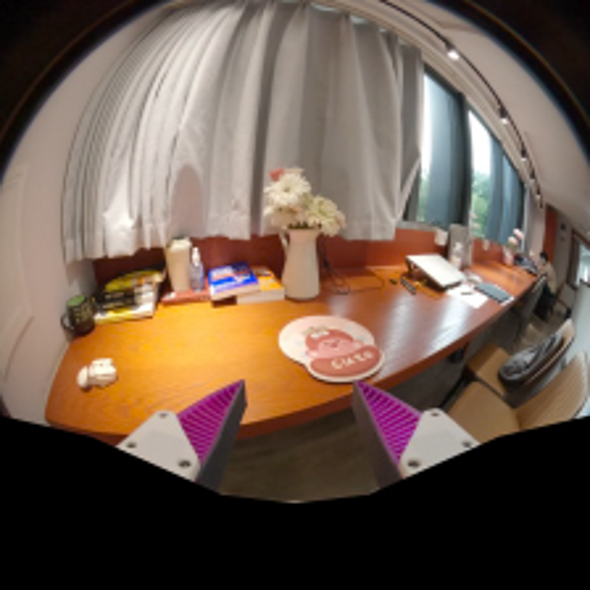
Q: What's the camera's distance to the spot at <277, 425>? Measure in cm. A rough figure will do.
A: 34 cm
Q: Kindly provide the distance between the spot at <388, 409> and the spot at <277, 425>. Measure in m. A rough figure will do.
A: 0.30 m
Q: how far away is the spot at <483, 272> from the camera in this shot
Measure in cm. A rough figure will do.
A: 119 cm
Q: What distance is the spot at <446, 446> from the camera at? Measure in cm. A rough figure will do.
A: 6 cm
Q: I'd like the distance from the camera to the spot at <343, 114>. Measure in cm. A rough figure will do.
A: 64 cm
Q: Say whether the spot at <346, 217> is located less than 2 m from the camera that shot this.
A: Yes
